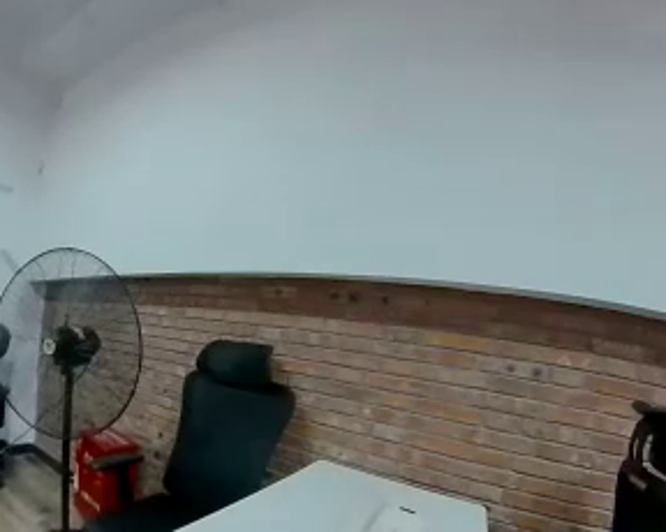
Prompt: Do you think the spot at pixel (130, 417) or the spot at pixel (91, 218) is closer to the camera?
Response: spot at pixel (130, 417)

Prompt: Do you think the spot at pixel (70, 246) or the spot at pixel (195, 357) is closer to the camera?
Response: spot at pixel (195, 357)

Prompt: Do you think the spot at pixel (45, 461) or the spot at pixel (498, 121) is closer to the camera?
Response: spot at pixel (498, 121)

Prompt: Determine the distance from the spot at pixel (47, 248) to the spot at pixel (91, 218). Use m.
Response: 0.59

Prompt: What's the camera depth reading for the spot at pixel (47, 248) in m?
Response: 2.04

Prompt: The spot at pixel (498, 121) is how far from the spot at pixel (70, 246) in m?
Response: 2.34

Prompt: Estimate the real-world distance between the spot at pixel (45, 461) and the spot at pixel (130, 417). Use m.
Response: 1.24

